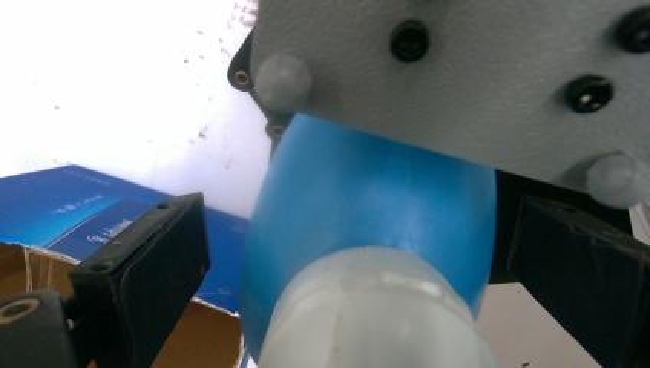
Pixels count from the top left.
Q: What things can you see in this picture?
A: A blue bottle with a white top, an open blue cardboard box, gripper parts and a white surface
Q: how far away is the blue box at 85,203 from the spot at 106,95
[centimetres]
A: 12.5 cm.
Q: Tell me the distance between the camera and the blue box at 85,203. [centimetres]
A: 29.0 cm.
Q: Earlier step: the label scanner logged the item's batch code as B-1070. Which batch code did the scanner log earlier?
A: The scanner logged batch code B-1070.
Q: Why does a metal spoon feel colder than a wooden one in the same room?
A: Metal conducts heat away from your skin faster than wood does.
Q: Estimate how far from the lens the blue bottle at 368,200 is. [centimetres]
A: 7.6 cm.
Q: Please give distance of the blue bottle at 368,200 from the spot at 80,298. [centimetres]
A: 6.0 cm.
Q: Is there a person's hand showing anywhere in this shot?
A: No, there is no person's hand in view.
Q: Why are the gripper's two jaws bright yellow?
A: The gripper's jaws are actually black, not bright yellow.
